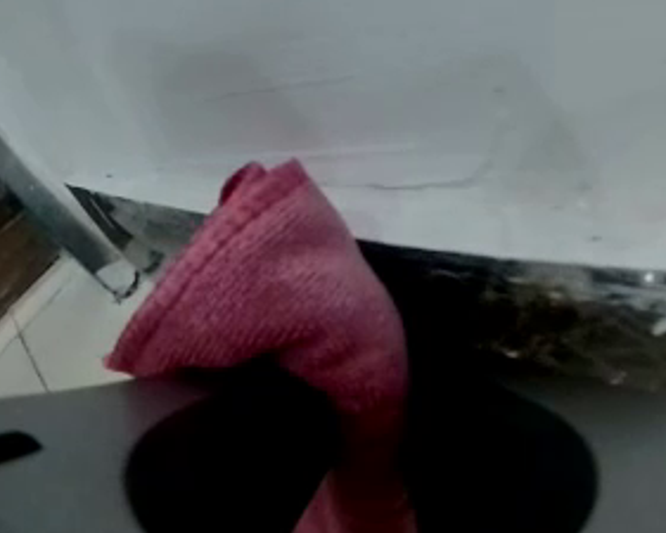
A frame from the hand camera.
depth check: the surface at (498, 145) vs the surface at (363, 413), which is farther The surface at (363, 413)
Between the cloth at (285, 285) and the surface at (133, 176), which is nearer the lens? The cloth at (285, 285)
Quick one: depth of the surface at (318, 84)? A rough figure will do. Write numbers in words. Nine centimetres
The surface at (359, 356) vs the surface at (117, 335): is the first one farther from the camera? No
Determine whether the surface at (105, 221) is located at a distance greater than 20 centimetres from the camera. Yes
